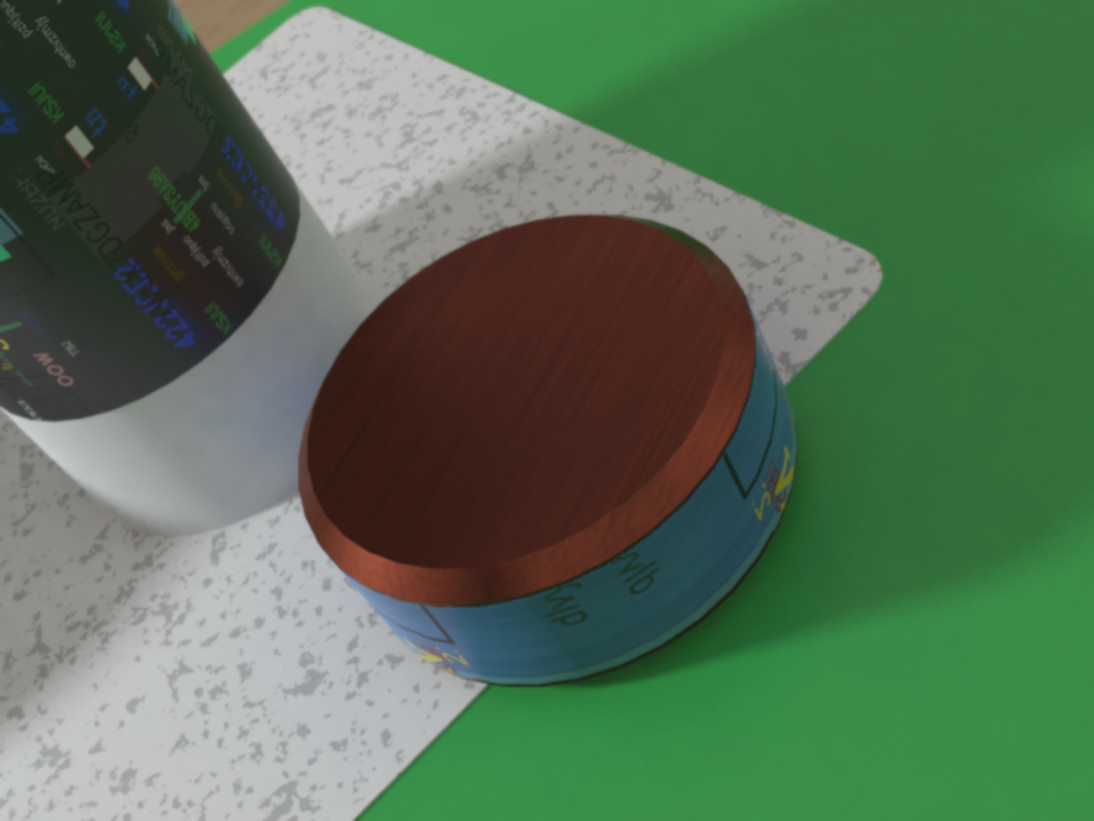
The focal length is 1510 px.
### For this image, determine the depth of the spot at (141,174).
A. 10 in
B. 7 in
A.

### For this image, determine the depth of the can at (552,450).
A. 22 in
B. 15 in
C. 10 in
C.

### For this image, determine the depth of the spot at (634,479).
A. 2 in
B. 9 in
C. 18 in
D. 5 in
B.

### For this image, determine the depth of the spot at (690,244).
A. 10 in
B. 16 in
A.

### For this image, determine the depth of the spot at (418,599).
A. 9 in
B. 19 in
A.

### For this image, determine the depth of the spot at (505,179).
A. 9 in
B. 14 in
B.

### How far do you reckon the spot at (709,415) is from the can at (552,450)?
1 in

